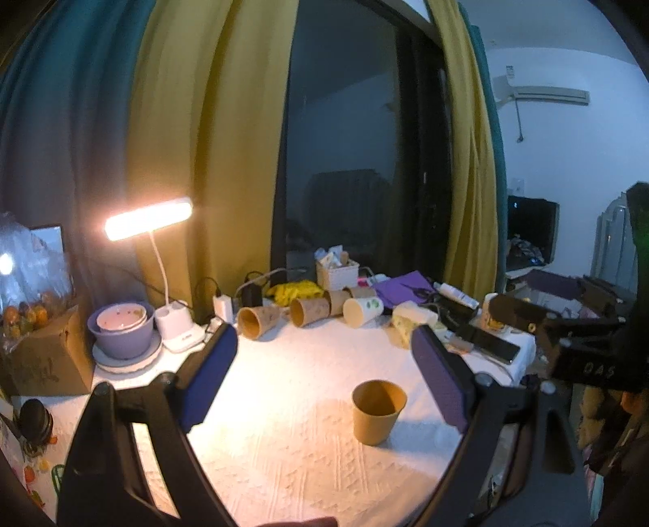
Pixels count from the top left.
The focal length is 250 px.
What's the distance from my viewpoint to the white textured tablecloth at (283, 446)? Maybe 26.7 centimetres.
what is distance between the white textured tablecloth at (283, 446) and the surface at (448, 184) The distance is about 126.8 centimetres.
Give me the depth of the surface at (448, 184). 110.8 centimetres, roughly.
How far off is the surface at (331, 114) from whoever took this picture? Close to 79.8 centimetres.
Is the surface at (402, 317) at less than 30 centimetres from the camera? No
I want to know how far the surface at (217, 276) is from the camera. About 56.8 centimetres from the camera.
